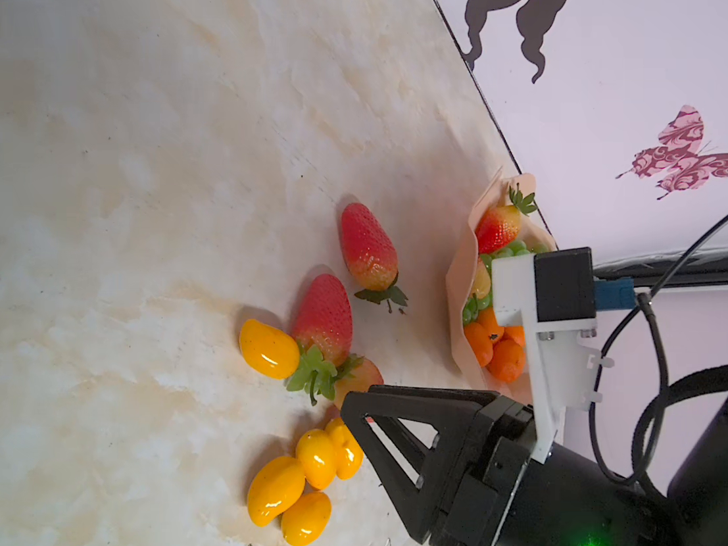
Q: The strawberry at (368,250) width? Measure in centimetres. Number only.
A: 3.7
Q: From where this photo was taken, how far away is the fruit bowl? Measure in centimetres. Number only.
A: 36.8
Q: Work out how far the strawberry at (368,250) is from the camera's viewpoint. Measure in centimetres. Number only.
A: 30.2
